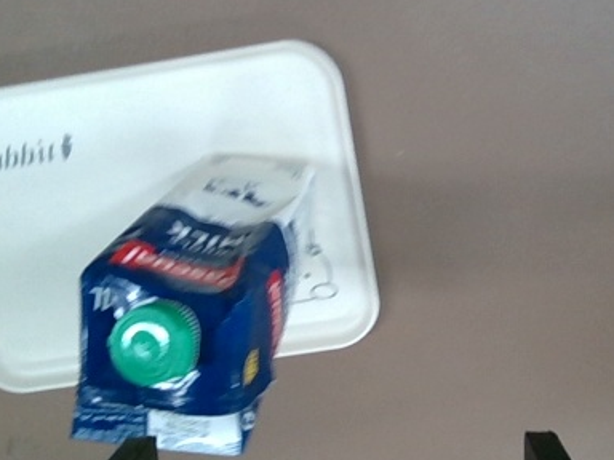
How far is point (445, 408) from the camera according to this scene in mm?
480

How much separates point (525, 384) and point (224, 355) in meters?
0.301

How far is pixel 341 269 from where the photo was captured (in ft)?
1.469

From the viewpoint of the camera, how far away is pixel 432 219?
1.425 ft

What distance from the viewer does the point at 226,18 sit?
16.09 inches

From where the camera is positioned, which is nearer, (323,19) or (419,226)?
(323,19)

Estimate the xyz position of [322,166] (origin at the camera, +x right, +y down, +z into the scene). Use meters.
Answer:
(0.011, -0.043, 0.425)

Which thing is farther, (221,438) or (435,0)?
(435,0)

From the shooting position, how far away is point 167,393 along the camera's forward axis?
0.256m

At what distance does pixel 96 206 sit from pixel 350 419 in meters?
0.249

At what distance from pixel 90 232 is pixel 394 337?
23.3 centimetres

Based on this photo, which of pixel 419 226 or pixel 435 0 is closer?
pixel 435 0

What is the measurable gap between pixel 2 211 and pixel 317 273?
226mm

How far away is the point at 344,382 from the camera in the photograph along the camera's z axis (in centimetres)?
48.3

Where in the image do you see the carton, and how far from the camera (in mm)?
(179, 328), 247 mm

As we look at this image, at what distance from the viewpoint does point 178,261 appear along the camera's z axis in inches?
11.29

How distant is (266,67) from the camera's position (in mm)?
409

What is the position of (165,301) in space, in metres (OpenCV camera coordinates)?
(-0.056, 0.028, 0.256)
